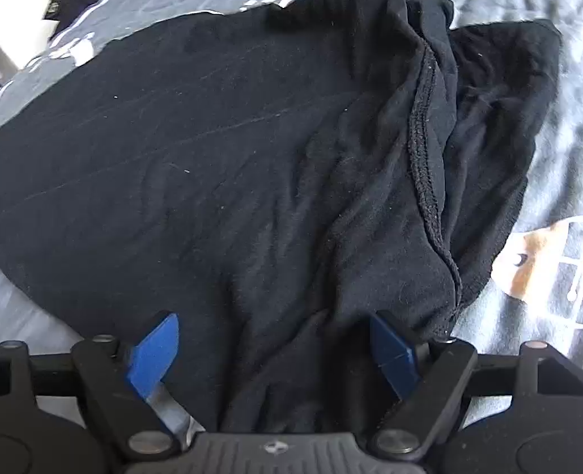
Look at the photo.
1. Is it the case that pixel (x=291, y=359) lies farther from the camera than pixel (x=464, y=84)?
No
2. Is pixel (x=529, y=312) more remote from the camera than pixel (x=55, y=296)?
No
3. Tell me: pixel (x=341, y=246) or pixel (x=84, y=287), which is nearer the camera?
Pixel (x=341, y=246)
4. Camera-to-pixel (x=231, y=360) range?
About 17.2 cm
